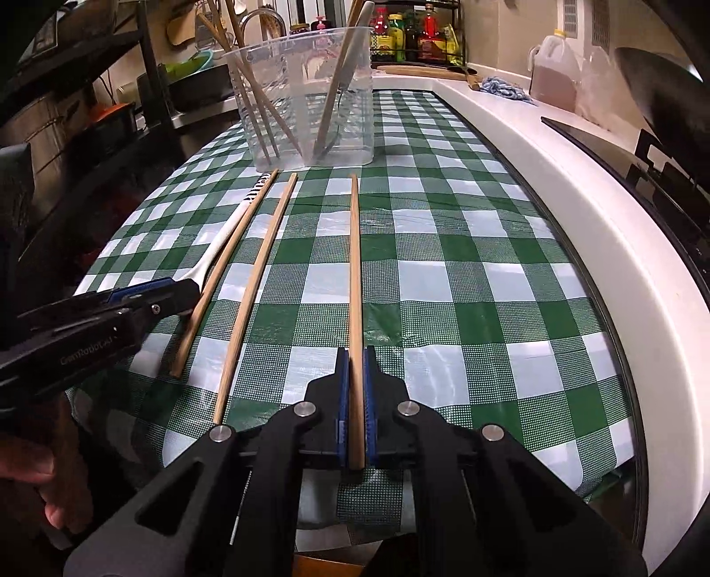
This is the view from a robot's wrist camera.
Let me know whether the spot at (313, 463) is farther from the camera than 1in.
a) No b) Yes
b
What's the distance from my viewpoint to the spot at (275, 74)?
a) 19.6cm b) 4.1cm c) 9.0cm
a
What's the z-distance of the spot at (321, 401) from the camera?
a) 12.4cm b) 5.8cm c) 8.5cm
c
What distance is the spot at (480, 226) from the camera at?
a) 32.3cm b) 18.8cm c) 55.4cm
b
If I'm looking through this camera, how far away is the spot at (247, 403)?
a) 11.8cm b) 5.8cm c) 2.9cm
a
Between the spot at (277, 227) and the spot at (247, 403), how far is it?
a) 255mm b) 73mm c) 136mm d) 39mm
c
